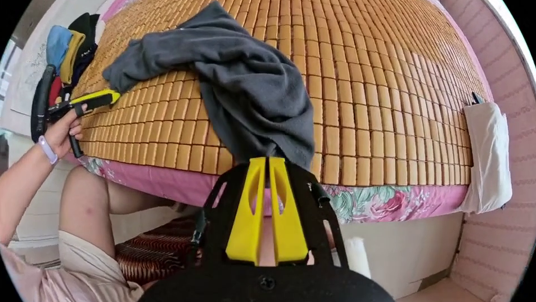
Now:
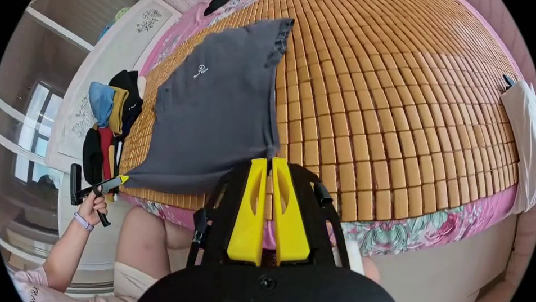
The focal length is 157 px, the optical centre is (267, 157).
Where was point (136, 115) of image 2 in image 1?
[88, 62]
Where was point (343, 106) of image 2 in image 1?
[305, 69]
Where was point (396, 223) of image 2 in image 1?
[342, 190]
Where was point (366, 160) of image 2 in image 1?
[320, 123]
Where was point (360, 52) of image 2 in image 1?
[334, 26]
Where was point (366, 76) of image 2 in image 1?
[334, 49]
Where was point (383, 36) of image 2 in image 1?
[361, 21]
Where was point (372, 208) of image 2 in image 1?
[320, 170]
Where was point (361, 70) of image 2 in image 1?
[331, 42]
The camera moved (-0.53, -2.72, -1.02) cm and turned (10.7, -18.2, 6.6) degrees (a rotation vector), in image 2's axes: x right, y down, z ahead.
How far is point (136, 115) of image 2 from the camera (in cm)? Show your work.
Same point in image 1: (88, 62)
Lens distortion: too large to triangulate
Depth ≈ 67.5 cm
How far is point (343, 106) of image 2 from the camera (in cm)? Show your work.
Same point in image 1: (305, 69)
Lens distortion: too large to triangulate
Depth ≈ 23.6 cm
